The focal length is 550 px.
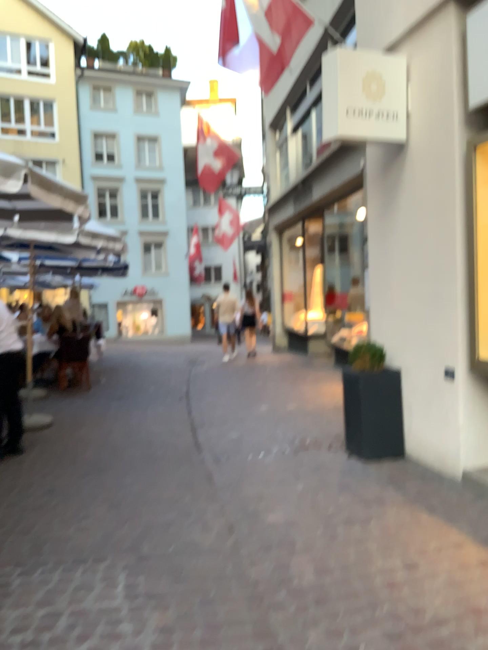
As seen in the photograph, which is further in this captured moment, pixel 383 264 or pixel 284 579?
pixel 383 264

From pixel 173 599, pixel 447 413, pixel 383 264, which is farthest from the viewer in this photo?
pixel 383 264

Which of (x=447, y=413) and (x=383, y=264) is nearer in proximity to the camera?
(x=447, y=413)

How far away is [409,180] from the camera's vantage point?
4.05m

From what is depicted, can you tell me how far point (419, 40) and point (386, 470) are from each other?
10.1 feet

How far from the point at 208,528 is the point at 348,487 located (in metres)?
1.05

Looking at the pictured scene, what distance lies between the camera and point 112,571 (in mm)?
2680

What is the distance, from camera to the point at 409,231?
13.5ft

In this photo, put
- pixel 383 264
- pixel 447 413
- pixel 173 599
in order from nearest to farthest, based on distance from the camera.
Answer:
pixel 173 599 → pixel 447 413 → pixel 383 264

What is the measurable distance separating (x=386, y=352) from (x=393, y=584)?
244 cm

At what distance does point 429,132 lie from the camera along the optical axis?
3.75 metres

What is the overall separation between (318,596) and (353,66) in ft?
10.9

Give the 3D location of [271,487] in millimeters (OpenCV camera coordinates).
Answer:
(200, 1166, 3764)

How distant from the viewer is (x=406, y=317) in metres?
4.24

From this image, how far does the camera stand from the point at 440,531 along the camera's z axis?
295 cm

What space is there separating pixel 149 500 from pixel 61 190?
6.63 ft

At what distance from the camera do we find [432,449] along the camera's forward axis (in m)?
3.94

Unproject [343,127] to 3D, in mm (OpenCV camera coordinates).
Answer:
(703, -1340, 3844)

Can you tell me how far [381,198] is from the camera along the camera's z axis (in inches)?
178

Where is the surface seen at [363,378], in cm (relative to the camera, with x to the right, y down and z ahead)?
(95, 48, 431)

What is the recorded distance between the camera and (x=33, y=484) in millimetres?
3908

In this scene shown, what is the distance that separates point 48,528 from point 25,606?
0.84m
